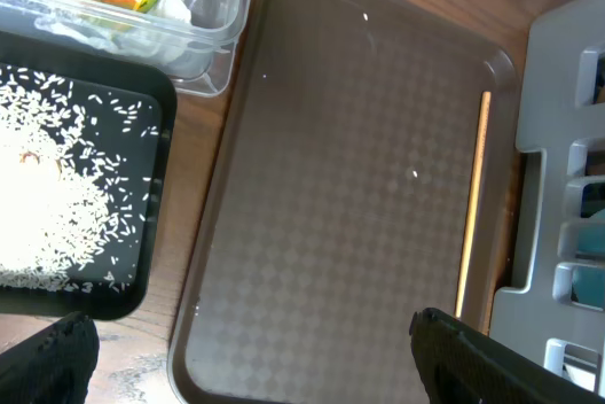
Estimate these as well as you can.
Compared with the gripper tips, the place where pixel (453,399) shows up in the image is lower.
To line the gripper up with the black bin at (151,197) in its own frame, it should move 8.3 centimeters to the left and 6.5 centimeters down.
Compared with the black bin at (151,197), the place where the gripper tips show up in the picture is lower.
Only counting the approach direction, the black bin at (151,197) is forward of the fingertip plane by 20.8 centimeters.
